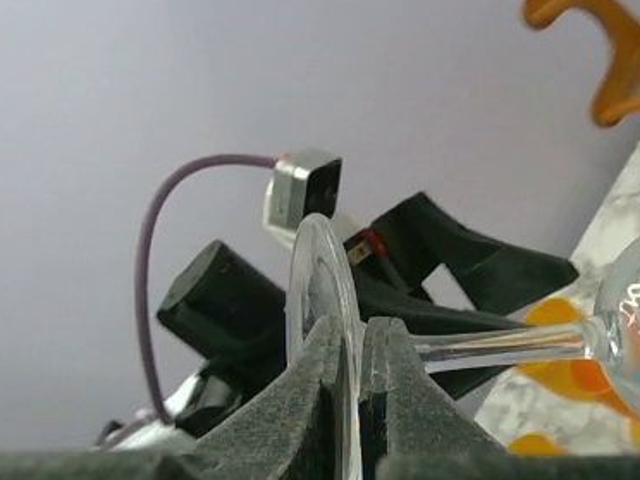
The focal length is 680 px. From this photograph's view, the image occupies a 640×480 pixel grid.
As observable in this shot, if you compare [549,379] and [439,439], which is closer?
[439,439]

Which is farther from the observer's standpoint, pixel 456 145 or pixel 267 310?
pixel 456 145

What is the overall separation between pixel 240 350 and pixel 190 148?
0.481 m

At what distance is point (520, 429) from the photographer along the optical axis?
820 mm

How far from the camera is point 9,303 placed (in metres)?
0.844

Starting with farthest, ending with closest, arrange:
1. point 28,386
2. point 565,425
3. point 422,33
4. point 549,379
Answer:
point 422,33
point 28,386
point 565,425
point 549,379

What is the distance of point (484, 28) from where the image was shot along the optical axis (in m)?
0.946

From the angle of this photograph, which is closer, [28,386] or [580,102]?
[28,386]

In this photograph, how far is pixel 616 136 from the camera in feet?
3.257

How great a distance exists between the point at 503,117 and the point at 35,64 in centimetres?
61.3

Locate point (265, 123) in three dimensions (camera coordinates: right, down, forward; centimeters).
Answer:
(-6.9, -15.2, 89.1)

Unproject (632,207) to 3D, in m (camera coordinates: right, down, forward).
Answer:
(0.423, -0.044, 0.879)

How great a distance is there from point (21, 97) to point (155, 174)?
175 mm

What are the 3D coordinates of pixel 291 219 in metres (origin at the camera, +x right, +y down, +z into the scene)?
(-0.016, -0.012, 0.397)

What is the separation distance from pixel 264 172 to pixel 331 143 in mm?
98

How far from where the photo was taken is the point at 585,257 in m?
0.911

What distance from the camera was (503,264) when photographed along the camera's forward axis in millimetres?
413

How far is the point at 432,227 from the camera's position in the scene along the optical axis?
430mm

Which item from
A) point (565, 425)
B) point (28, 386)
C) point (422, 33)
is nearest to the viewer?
point (565, 425)

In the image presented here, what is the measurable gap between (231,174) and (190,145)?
62mm

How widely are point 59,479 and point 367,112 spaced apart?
90.5cm

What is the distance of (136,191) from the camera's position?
86.5cm

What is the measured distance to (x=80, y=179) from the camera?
853 millimetres
